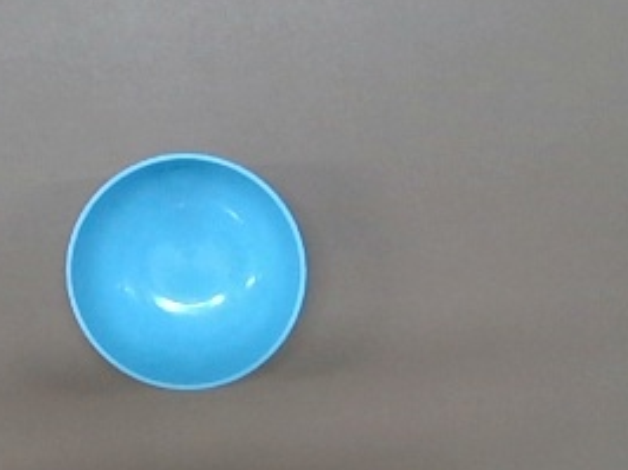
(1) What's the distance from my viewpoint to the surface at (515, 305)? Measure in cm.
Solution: approx. 58.7 centimeters
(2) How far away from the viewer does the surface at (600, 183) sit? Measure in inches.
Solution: approx. 23.0 inches
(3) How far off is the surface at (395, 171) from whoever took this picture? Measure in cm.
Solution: approx. 57.0 centimeters
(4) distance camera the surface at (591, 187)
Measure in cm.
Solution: approx. 58.5 centimeters
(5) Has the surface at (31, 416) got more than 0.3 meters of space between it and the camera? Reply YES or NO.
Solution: YES
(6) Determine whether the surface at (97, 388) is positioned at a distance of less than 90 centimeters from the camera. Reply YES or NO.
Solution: YES
